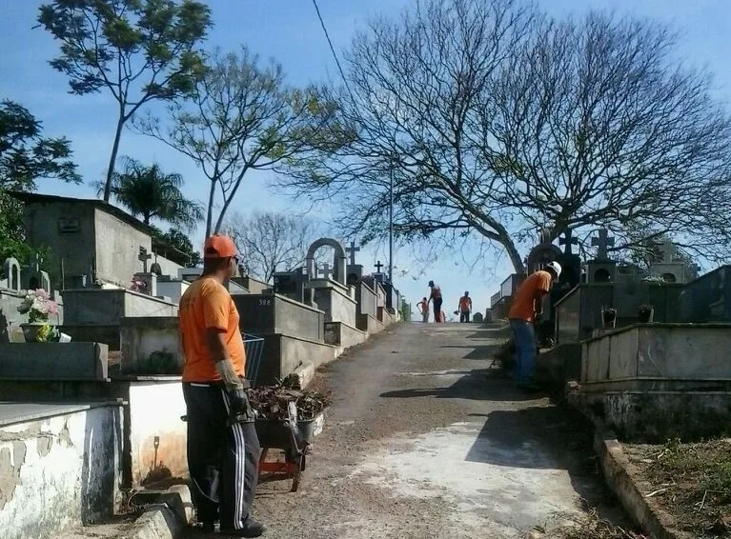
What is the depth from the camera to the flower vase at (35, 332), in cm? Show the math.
Opposite edges: (20, 327), (51, 327)
Real size across the view ≈ 30.5 cm
Size in the image = 51 − 20 = 31 px
Focal length ≈ 810 px
Depth = focal length × real size ÷ size in the image = 810 × 30.5 ÷ 31 = 796.9 cm
